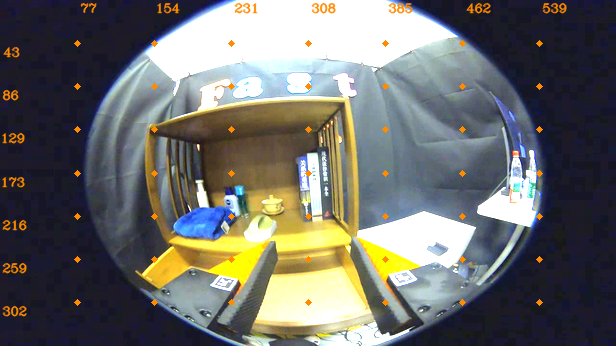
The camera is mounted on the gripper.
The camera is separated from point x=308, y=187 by 0.524 meters.
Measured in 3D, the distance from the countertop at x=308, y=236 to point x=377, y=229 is 0.433 meters.
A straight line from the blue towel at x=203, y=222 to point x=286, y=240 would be 0.264 meters long.
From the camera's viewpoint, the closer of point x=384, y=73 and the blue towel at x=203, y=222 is the blue towel at x=203, y=222.
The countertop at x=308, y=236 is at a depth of 0.410 meters.
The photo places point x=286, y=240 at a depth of 0.398 meters.
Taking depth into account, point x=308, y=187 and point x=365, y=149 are 0.765 meters apart.
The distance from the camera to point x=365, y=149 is 1.101 meters.
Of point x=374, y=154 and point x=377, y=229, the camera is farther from point x=374, y=154.
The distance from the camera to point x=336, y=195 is 0.511 meters.
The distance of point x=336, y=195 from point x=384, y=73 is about 1.562 meters.
